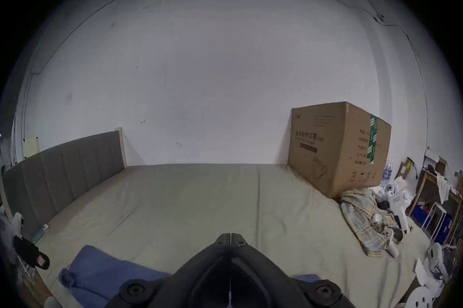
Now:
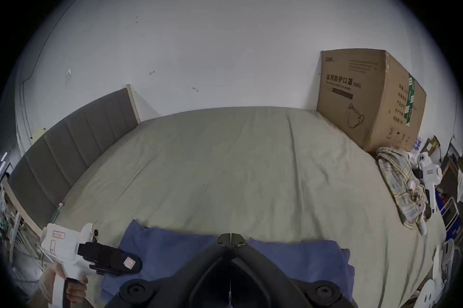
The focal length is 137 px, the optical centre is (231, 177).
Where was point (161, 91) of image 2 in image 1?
[149, 141]
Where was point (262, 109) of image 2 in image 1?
[237, 166]
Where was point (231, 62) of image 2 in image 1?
[212, 121]
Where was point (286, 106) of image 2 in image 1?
[259, 162]
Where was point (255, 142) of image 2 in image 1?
[226, 200]
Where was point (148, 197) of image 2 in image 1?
[133, 241]
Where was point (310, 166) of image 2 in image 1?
[271, 220]
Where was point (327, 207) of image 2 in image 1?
[282, 254]
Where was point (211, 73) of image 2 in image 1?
[194, 130]
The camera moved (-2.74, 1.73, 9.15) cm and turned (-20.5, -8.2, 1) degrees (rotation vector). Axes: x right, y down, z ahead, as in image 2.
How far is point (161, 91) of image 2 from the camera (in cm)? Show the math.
Match in image 1: (149, 141)
Lens distortion: too large to triangulate
Depth by eye: about 85.6 cm
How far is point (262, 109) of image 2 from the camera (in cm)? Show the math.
Match in image 1: (237, 166)
Lens distortion: too large to triangulate
Depth by eye: about 82.9 cm
